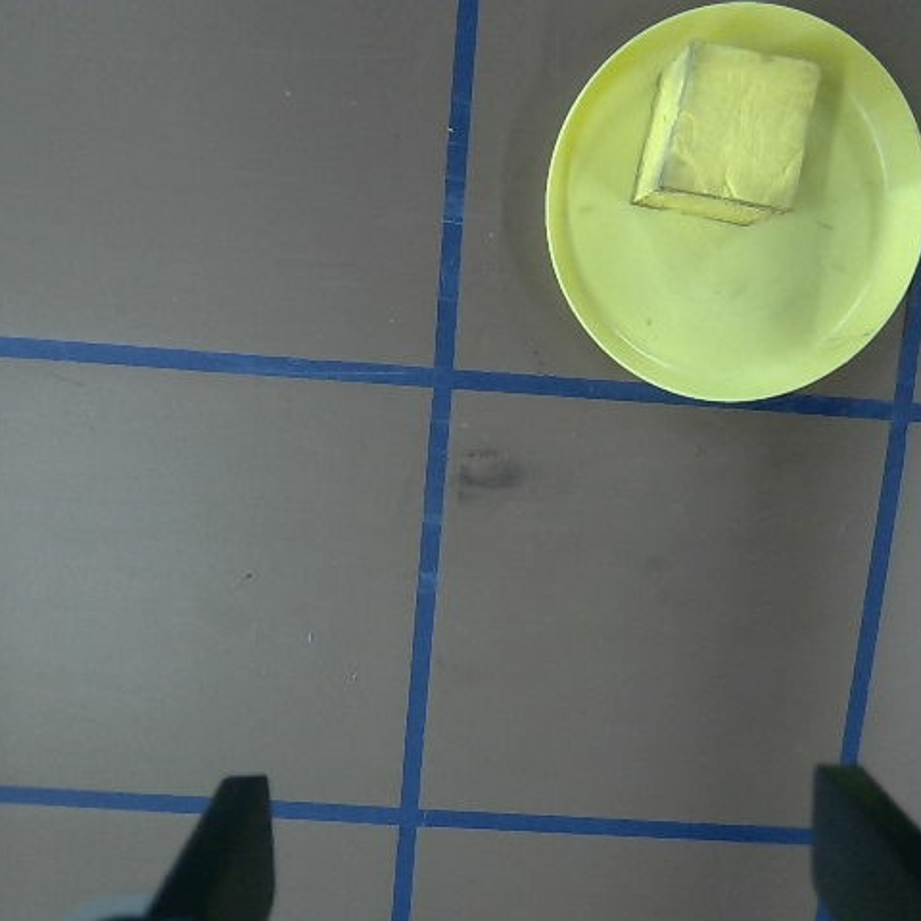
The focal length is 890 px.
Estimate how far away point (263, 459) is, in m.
0.450
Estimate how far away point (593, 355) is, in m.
0.448
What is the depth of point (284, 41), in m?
0.420
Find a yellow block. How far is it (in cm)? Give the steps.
Location: (730, 131)
Edge pixels: (652, 119), (804, 149)
Span in the image = sqrt((804 - 652)**2 + (149 - 119)**2) = 155 px
Physical span ~ 6.9 cm
Distance = focal length * physical span / span in the image = 890 * 6.9 / 155 = 39.6 cm
